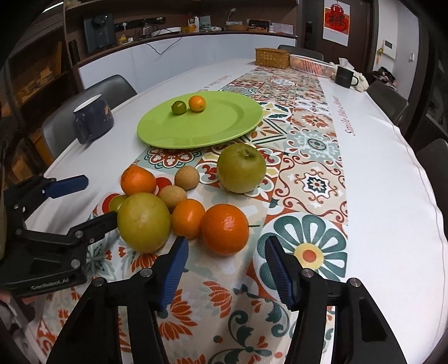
Operator: To get the patterned table runner at (226, 314) over to the dark blue mug at (94, 118), would it have to go right or left in the image?
Robot: Left.
Operator: Looking at this image, is the orange at (224, 225) placed to the right or the left of the dark blue mug at (94, 118)?
Robot: Right.
Operator: Vertical direction only, in the image: which way is the orange at (224, 225) from the patterned table runner at (226, 314), up or down?
Robot: Up.
Operator: quick one: in the image, would the green plate at (229, 115) go down or up to get to the orange at (224, 225)?
Robot: Down.
Operator: Hey, how would you shift the dark blue mug at (94, 118) so it ends up where the green apple at (240, 166) is? Use the camera's left/right, up/down and forward/back. Answer in millimetres.
Robot: 290 millimetres right, then 133 millimetres down, then 106 millimetres back.
Operator: What horizontal direction, left or right, takes the dark blue mug at (94, 118) to the green plate at (229, 115) in this picture?
Robot: Right.
Operator: From what you can see, is the orange at (224, 225) too wide to fit between fingers opened to 20 millimetres? Answer yes or no.
Robot: Yes.
